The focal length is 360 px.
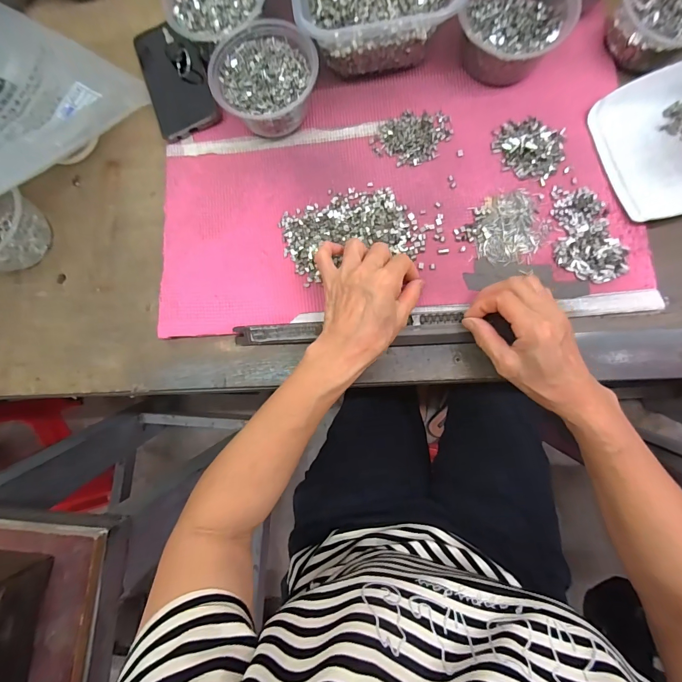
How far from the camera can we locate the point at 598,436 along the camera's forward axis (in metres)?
0.293

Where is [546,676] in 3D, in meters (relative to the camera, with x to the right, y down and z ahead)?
(0.127, 0.207, 0.221)

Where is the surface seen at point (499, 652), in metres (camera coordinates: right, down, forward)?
(0.100, 0.198, 0.226)

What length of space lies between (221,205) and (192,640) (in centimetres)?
39.8

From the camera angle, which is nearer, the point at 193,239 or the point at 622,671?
the point at 622,671

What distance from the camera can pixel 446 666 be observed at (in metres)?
0.225

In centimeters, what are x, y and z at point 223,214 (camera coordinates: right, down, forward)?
(-13.6, -14.6, 41.4)

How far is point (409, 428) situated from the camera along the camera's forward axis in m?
0.570

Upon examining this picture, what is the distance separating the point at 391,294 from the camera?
0.312 m

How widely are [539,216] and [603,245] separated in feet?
0.226

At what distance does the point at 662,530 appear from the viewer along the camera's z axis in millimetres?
283

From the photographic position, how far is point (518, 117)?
399mm

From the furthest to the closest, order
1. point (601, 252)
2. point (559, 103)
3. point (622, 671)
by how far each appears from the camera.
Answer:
1. point (559, 103)
2. point (601, 252)
3. point (622, 671)

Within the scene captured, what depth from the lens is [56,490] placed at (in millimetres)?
663

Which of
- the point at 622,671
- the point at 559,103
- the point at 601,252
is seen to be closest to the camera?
the point at 622,671

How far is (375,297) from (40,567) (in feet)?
1.572

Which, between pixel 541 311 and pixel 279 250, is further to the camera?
pixel 279 250

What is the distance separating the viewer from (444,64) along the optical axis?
1.369 feet

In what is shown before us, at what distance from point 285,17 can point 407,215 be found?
0.251 metres

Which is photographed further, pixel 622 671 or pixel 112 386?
pixel 112 386

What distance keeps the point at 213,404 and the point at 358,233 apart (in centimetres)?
89.0

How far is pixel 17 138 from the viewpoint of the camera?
404 millimetres

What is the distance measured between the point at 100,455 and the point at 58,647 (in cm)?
45.5
